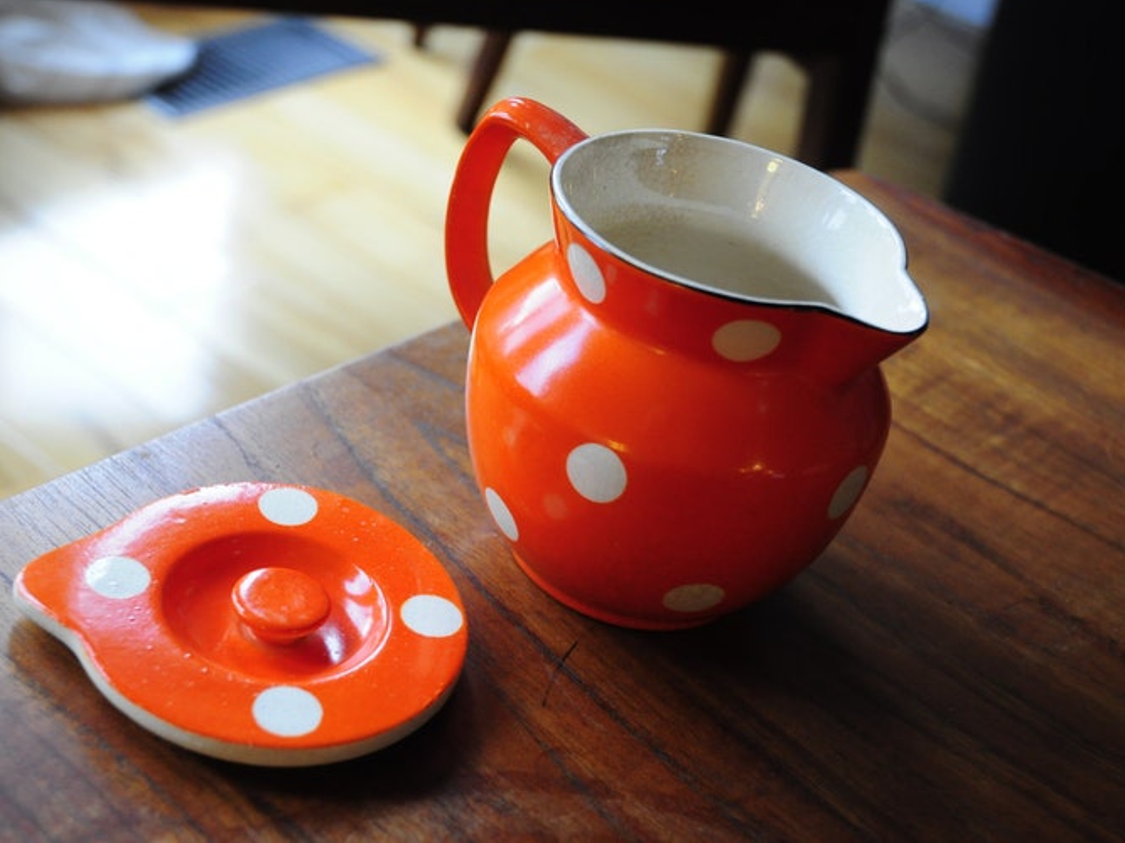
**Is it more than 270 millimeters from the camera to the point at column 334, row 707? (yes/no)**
Yes.

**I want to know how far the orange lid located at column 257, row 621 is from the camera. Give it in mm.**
622 millimeters.

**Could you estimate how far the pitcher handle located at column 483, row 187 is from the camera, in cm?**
68.5 centimeters.

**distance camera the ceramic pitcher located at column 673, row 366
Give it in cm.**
61.6 centimeters.

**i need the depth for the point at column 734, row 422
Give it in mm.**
614 millimeters.

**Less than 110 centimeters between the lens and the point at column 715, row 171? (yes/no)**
Yes.

